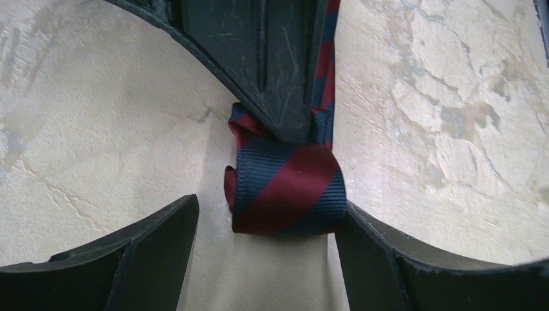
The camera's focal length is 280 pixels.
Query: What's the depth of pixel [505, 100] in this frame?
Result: Pixel [505, 100] appears at a camera distance of 206 mm.
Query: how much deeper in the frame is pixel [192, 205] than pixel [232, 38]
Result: Subtracting the depth of pixel [232, 38] from that of pixel [192, 205] gives 23 mm.
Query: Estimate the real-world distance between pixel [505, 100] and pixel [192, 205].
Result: From pixel [505, 100] to pixel [192, 205] it is 233 mm.
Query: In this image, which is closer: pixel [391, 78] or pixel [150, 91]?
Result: Comparing pixel [391, 78] and pixel [150, 91], the smaller distance from the camera belongs to pixel [150, 91].
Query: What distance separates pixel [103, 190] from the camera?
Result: The estimated depth of pixel [103, 190] from the camera is 150 mm.
